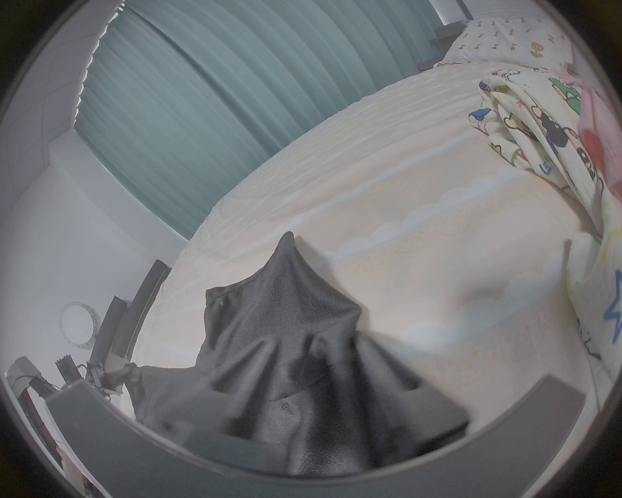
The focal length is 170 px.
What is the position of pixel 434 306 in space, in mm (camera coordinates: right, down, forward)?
(63, 29, 72)

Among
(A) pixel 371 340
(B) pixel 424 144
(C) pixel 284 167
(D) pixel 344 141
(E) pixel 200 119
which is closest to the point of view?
(A) pixel 371 340

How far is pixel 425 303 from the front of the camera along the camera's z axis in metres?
0.075

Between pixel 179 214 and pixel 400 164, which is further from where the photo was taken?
pixel 179 214

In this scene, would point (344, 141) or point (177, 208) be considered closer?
point (344, 141)

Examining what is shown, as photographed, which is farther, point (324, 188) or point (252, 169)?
point (252, 169)

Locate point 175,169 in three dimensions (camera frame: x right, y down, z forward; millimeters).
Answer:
(-1344, -786, 1285)

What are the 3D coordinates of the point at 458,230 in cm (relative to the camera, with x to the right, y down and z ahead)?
(9.2, -1.1, 8.3)

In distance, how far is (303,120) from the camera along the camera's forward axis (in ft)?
3.261

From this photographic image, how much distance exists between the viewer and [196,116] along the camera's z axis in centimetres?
93.3

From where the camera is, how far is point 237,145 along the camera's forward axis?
3.738 feet

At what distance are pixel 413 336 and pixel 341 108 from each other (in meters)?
1.314

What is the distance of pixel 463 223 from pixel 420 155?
0.104 meters

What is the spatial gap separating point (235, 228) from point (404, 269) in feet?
1.198

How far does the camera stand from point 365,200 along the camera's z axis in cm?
15.3

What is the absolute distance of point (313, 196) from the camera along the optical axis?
0.734ft

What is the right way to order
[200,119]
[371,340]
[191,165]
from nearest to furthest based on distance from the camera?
[371,340]
[200,119]
[191,165]

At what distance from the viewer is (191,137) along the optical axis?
1.069 metres

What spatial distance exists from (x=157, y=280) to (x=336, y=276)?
237.7 cm

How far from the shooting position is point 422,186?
120mm

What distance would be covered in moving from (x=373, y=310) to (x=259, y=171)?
86.8 cm

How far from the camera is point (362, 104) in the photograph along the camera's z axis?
20.00 inches

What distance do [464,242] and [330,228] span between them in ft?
0.360
